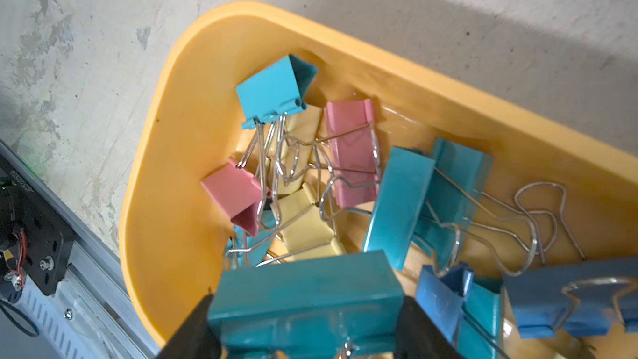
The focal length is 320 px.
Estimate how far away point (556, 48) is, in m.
0.14
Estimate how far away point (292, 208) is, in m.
0.18
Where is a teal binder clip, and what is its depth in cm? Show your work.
Position in the image: (306, 292)
Opposite edges: (209, 325), (403, 300)
Size in pixels = sqrt((403 - 209)^2 + (325 - 300)^2) = 196 px
True size ≈ 4.9 cm
Distance = focal length * true size / size in pixels = 320 * 4.9 / 196 = 8.0 cm
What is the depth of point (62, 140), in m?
0.31
